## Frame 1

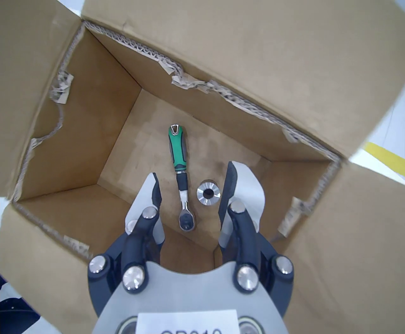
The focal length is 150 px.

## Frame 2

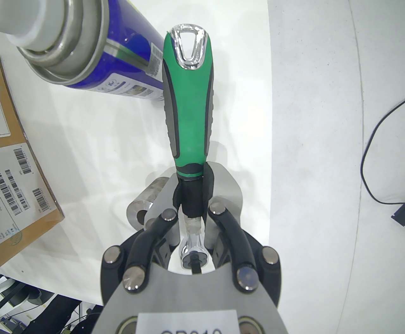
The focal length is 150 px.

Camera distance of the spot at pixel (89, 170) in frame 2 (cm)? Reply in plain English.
Around 19.1 centimeters.
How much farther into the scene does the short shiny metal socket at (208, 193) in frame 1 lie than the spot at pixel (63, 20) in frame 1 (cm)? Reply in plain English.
It's 16.1 centimeters deeper.
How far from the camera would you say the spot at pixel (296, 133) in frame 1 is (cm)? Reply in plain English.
About 13.6 centimeters.
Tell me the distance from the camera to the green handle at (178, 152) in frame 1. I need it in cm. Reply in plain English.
Roughly 28.4 centimeters from the viewpoint.
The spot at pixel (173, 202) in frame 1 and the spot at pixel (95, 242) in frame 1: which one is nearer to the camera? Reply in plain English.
The spot at pixel (95, 242) in frame 1 is closer.
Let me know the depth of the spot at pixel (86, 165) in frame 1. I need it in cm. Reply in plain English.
Maybe 26.9 centimeters.
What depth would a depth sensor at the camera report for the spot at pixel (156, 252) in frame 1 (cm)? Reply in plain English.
7.9 centimeters.
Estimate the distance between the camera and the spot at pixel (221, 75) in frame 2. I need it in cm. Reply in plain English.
Depth: 12.6 centimeters.
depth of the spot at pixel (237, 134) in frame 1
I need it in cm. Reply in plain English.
Roughly 24.5 centimeters.
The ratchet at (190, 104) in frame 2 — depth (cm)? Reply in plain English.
8.2 centimeters, roughly.
